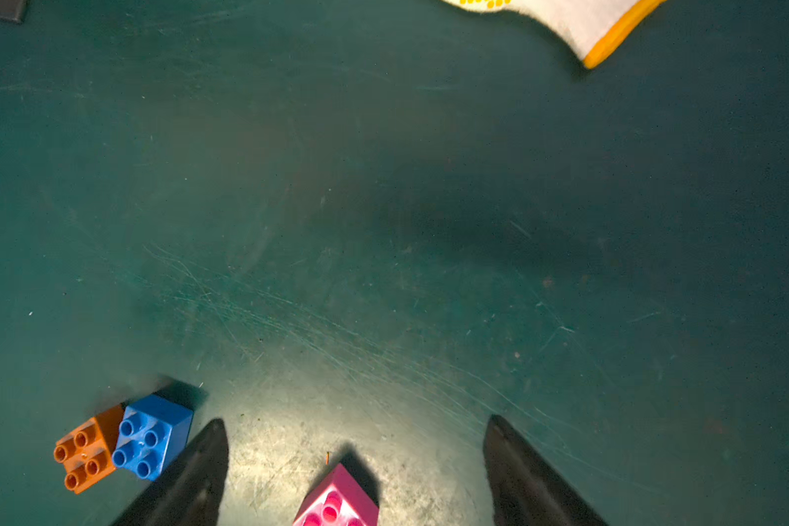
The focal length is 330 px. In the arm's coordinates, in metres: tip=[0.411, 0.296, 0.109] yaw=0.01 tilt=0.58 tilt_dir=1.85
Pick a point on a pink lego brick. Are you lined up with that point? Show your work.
Pink lego brick: at (336, 522)
Spot straight below the gripper: (385, 377)
Offset right in the picture ≈ -0.024 m
Offset up in the picture ≈ -0.063 m
Picture right, in the arm's axes = (cos(yaw), sin(yaw)) = (cos(0.01), sin(0.01)) = (1.000, 0.010)
Picture up, in the arm's axes = (-sin(yaw), cos(yaw)) = (-0.010, 1.000)
Move = offset right · picture right + offset up · picture up = -0.024 · (1.000, 0.010) + (-0.063) · (-0.010, 1.000) = (-0.023, -0.063) m
Target = tip + move = (0.411, 0.296) + (-0.023, -0.063) = (0.388, 0.233) m
Distance to move = √((-0.023)² + (-0.063)²) = 0.067 m
Lined up (within 0.02 m)? 0.067 ≥ 0.02, so no
